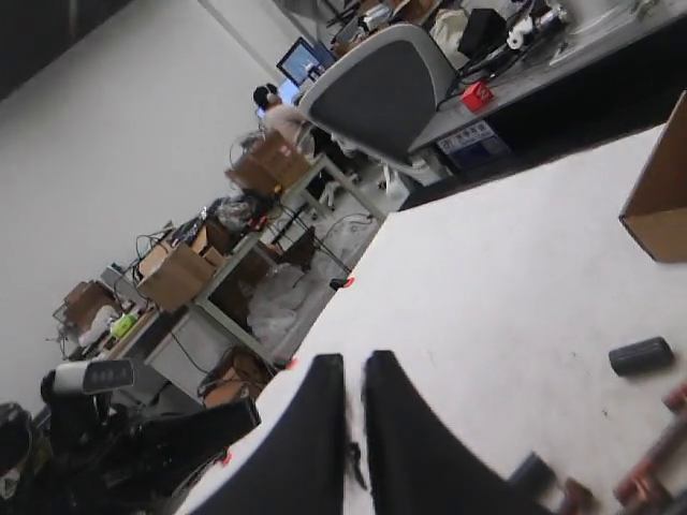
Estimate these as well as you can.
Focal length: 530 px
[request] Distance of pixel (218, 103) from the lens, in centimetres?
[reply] 387.6 cm
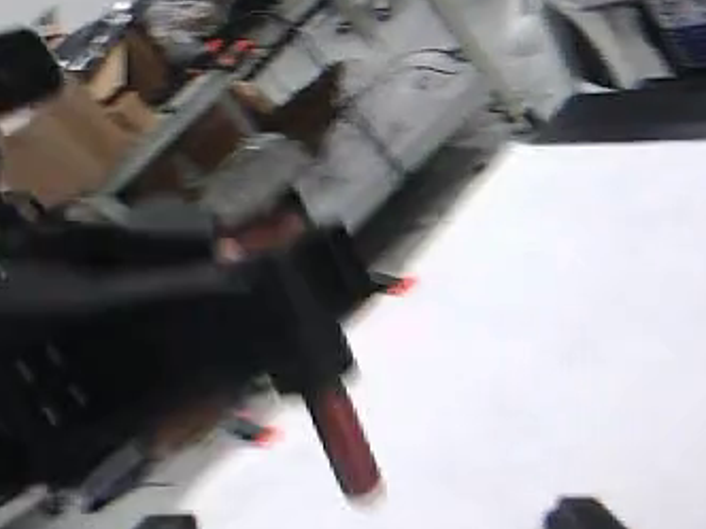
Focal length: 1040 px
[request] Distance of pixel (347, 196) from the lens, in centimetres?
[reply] 278.2 cm
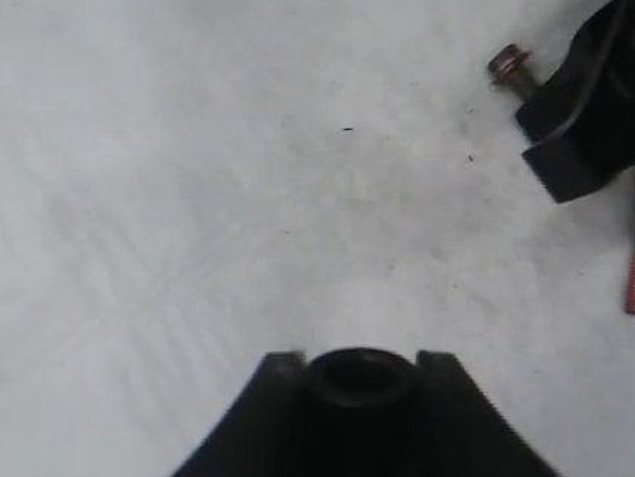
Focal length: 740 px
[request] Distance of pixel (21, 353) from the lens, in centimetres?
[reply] 30.4 cm
